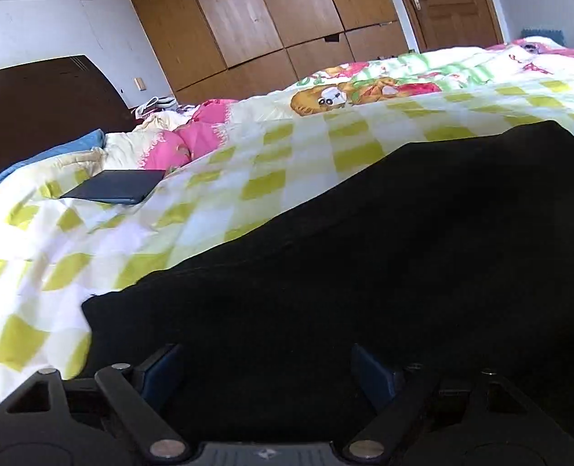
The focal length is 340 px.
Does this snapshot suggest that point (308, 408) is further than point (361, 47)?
No

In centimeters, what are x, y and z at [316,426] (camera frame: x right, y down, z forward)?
(1.3, 7.5, 11.8)

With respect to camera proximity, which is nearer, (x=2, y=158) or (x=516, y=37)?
(x=2, y=158)

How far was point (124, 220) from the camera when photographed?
1.330ft

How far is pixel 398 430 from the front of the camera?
0.063m

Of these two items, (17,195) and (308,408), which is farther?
(17,195)

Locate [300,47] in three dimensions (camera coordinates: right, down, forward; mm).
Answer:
(102, -1222, 1996)

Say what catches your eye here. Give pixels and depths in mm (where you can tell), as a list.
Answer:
- yellow-and-white checked bedspread (218, 172): 471 mm
- black pants (377, 263)

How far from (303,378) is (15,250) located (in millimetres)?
469

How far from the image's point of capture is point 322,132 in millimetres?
468

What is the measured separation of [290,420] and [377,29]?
7.725ft

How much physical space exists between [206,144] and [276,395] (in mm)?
664

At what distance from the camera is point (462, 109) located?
1.259ft

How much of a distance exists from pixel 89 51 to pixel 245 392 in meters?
1.849

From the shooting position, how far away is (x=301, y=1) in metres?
1.832

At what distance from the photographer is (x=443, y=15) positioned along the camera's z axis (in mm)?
2140

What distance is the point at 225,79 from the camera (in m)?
2.135

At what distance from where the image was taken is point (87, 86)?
1.147 meters
